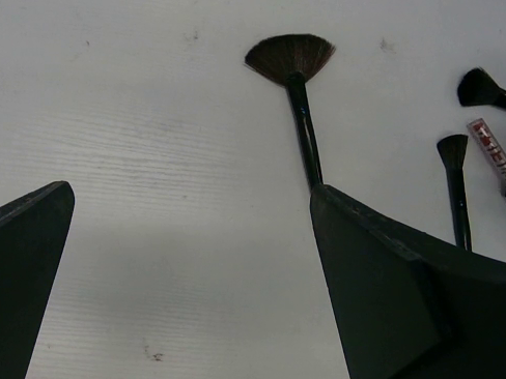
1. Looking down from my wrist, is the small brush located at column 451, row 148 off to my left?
No
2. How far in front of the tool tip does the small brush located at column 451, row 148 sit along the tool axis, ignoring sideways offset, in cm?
16.2 centimetres
